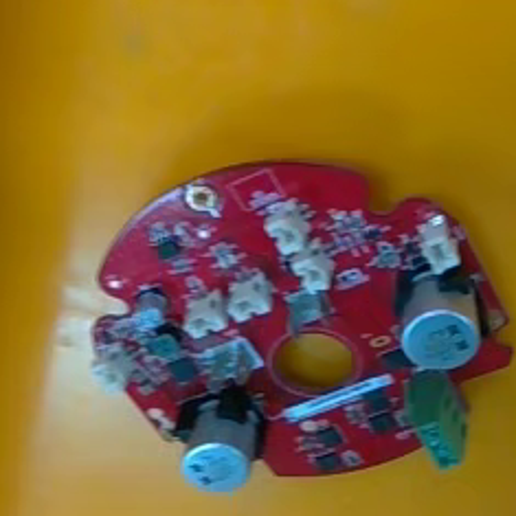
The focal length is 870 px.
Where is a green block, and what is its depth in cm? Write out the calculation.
Pixel: (435, 407)
Endpoints: (417, 372), (461, 460)
Apparent span = √((461 - 417)² + (460 - 372)²) = 98 px
Real span ≈ 2.2 cm
Depth = focal length × real span / apparent span = 870 × 2.2 / 98 = 19.5 cm
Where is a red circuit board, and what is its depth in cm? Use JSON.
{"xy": [218, 231], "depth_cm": 18.3}
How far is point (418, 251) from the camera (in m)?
0.184
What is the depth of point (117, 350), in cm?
19.8
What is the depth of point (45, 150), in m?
0.195
